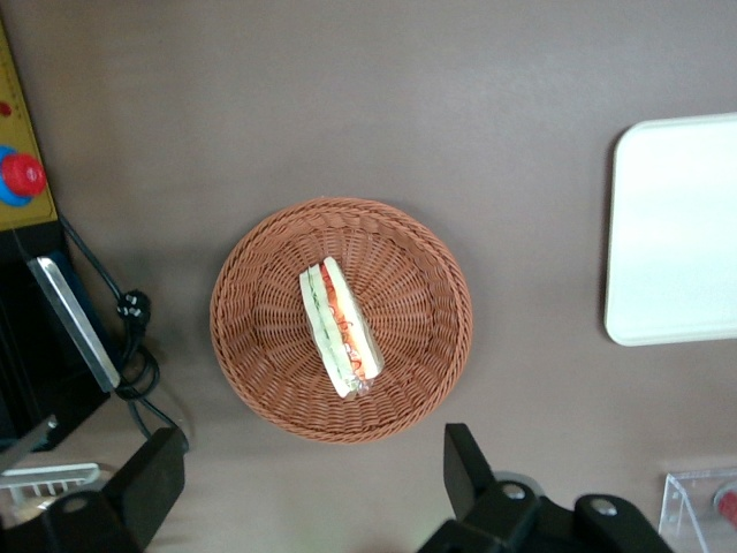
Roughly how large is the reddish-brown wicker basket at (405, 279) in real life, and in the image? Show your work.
True size ≈ 28.9 cm
Edges: (211, 320), (471, 320)
Apparent size = 471 - 211 = 260 px
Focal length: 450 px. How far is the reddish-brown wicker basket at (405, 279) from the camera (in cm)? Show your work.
Depth = focal length * true size / apparent size = 450 * 28.9 / 260 = 50.0 cm
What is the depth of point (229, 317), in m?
0.507
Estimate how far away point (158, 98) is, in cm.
48.8
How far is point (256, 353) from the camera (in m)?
0.544
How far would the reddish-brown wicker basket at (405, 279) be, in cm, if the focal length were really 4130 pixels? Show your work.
Depth = focal length * true size / apparent size = 4130 * 28.9 / 260 = 459.1 cm
